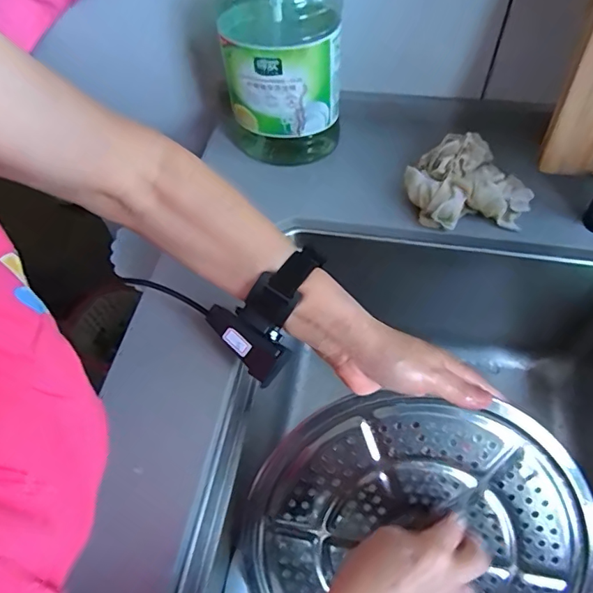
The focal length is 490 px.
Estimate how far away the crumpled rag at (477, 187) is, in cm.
50.8
